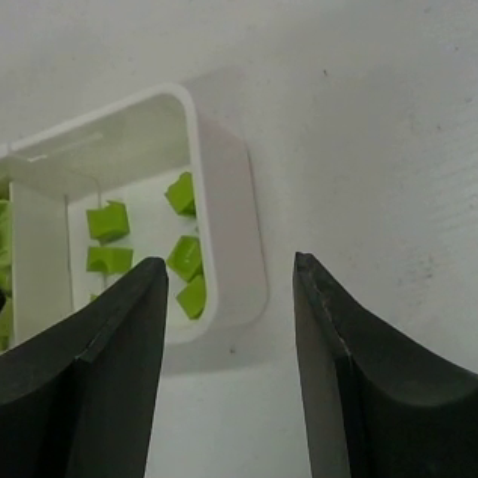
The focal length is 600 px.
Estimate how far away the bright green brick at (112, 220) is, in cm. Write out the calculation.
Physical size ~ 2.0 cm
Edge pixels: (89, 227), (127, 216)
Size in the image = sqrt((127 - 89)**2 + (227 - 216)**2) = 40 px
Depth = focal length * physical size / size in the image = 600 * 2.0 / 40 = 30.0 cm
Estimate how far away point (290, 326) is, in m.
0.252
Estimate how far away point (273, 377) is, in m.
0.252
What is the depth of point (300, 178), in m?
0.260
